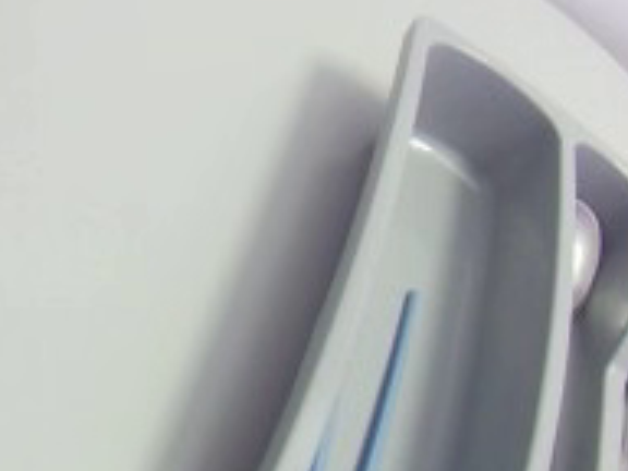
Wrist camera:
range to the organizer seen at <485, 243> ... 0.346 metres
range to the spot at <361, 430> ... 0.263 metres
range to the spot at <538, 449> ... 0.234 metres
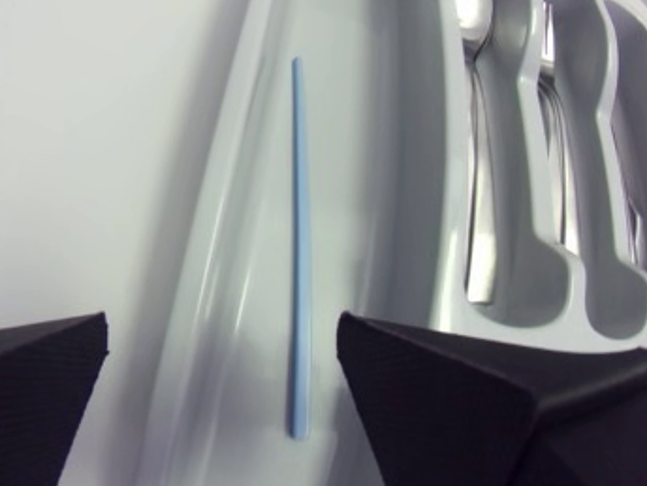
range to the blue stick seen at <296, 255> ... 0.180 metres
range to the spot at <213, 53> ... 0.201 metres
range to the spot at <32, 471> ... 0.059 metres
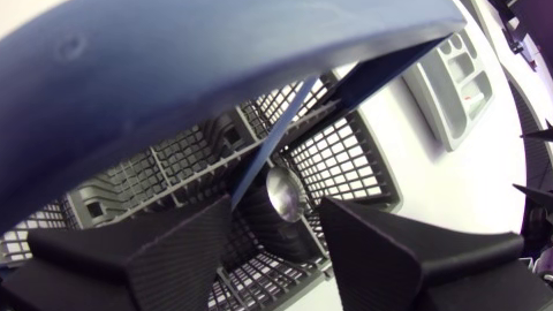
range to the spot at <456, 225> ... 0.317 metres
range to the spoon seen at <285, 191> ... 0.130 metres
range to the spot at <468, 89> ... 0.405 metres
